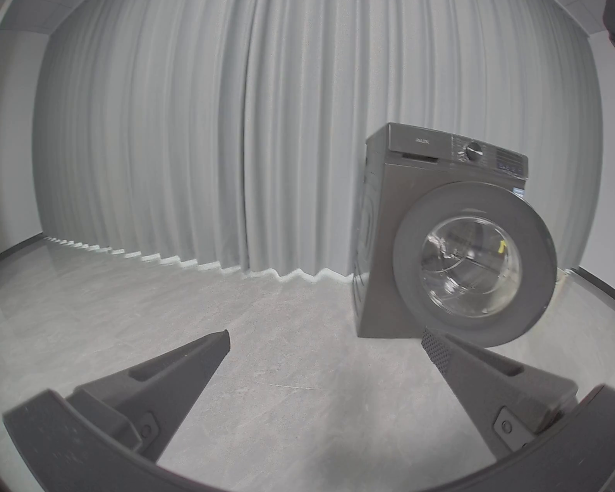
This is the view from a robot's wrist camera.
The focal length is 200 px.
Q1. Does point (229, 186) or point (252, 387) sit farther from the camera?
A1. point (229, 186)

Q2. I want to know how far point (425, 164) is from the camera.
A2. about 520 mm

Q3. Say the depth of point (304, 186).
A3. about 1105 mm

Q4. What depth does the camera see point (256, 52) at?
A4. about 785 mm

